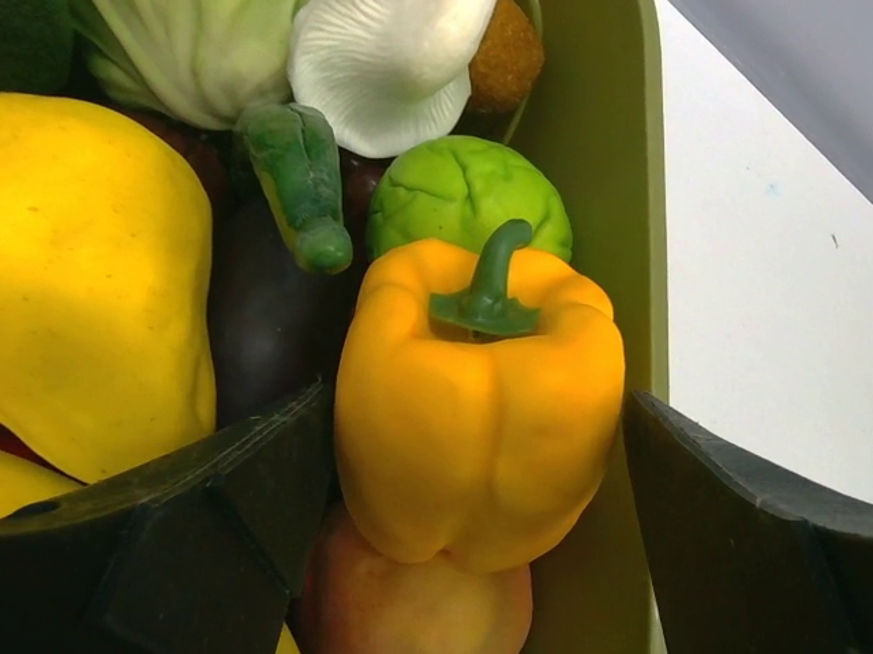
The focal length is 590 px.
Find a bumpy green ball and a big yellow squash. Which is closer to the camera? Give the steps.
Bumpy green ball: at (454, 191), depth ≈ 17.3 cm
Big yellow squash: at (47, 271), depth ≈ 10.9 cm
Compare the depths: 10.9 < 17.3
Closer: big yellow squash
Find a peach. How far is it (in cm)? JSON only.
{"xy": [415, 606], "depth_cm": 16.2}
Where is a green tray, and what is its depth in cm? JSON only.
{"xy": [592, 164], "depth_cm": 20.3}
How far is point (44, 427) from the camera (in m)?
0.121
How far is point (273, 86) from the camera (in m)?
0.177
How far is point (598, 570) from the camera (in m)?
0.173
